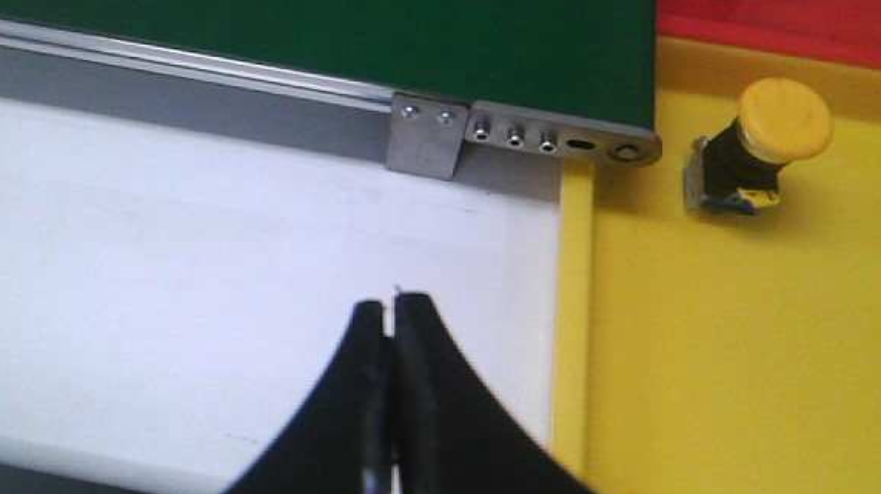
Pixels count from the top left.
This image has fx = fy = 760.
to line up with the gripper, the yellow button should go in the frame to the left.
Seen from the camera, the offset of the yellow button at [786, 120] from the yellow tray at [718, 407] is 2 centimetres right, 12 centimetres up and 2 centimetres back.
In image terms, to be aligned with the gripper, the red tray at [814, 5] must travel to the left.
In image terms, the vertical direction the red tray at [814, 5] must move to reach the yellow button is down.
